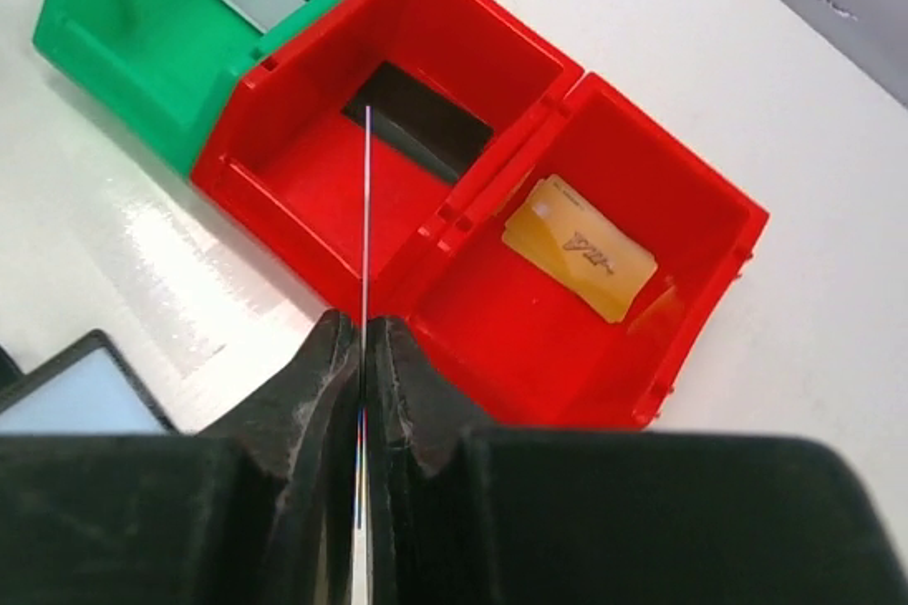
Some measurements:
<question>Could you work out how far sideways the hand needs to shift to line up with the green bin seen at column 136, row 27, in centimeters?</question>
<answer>Just about 14.2 cm to the left.</answer>
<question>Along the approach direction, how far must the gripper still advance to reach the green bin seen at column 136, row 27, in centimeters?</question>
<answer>27.1 cm forward.</answer>
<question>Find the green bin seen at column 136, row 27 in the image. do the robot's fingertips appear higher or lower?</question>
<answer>In the image, the robot's fingertips appear lower than the green bin seen at column 136, row 27.</answer>
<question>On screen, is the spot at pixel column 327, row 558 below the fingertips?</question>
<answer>Yes.</answer>
